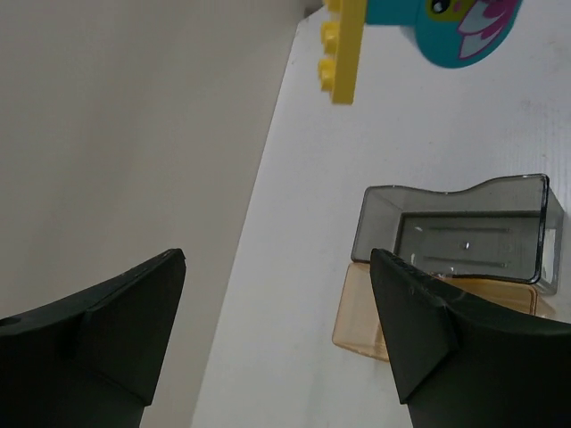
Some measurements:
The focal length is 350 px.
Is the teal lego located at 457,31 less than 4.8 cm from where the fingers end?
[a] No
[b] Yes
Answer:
[a]
